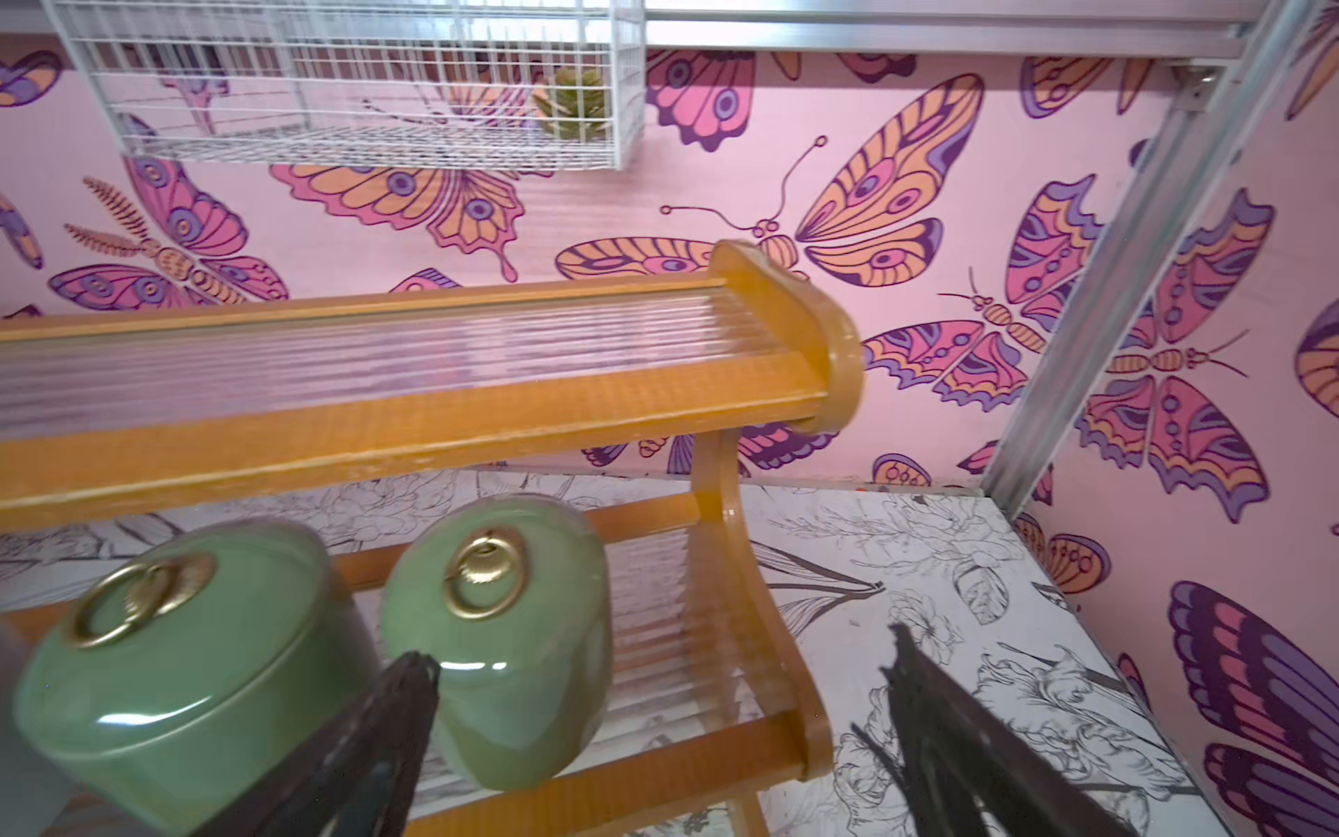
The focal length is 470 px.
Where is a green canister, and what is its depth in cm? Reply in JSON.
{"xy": [499, 585], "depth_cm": 14.4}
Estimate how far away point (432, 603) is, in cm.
13.9
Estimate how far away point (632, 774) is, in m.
0.182
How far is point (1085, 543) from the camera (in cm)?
46.0
